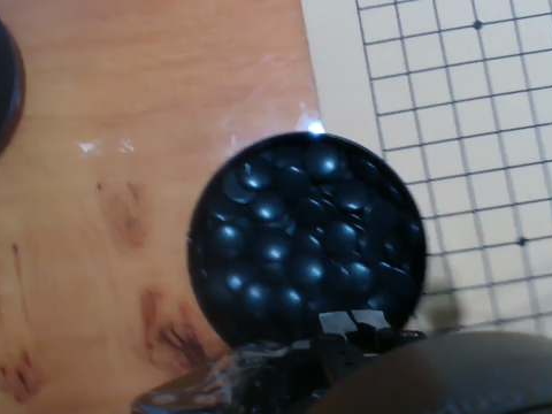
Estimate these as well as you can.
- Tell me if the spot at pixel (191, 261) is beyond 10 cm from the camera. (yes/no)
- Yes.
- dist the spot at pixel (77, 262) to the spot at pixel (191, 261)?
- ~8.4 cm.
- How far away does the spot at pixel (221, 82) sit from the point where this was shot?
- ~31.3 cm.
